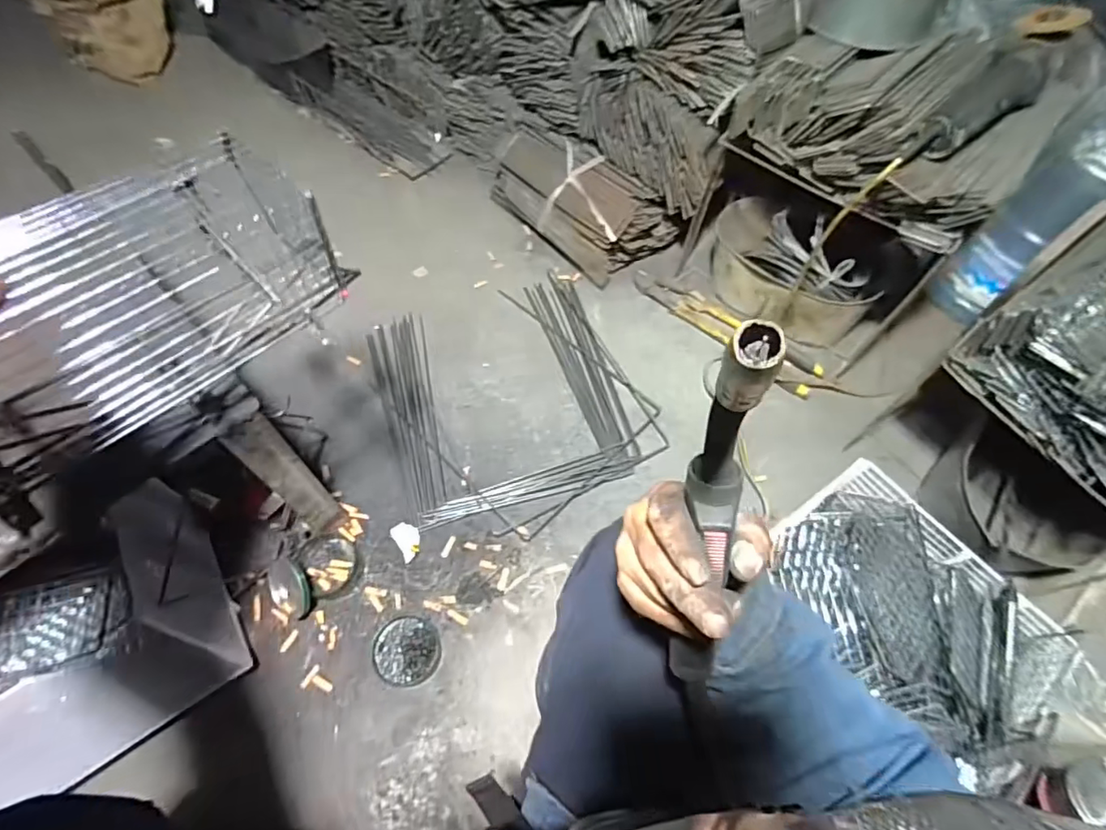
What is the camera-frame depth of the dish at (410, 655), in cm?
81.0
